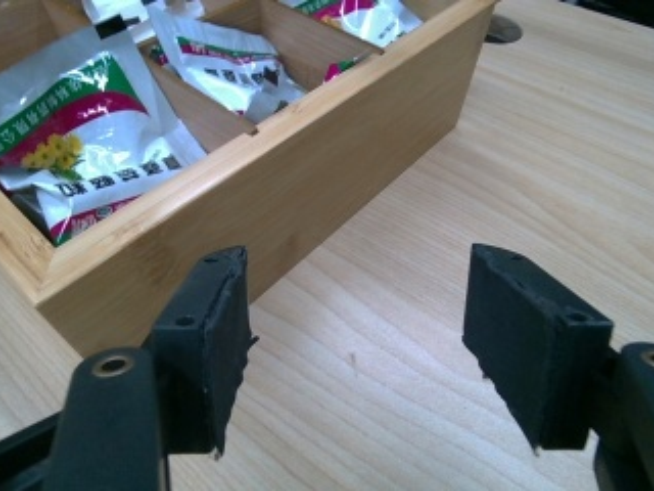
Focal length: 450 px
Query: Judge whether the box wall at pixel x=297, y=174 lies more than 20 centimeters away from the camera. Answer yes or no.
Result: No
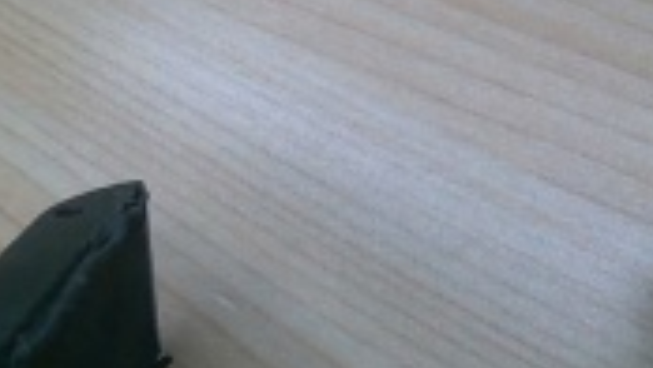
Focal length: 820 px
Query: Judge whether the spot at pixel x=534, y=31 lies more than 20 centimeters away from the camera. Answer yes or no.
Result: No
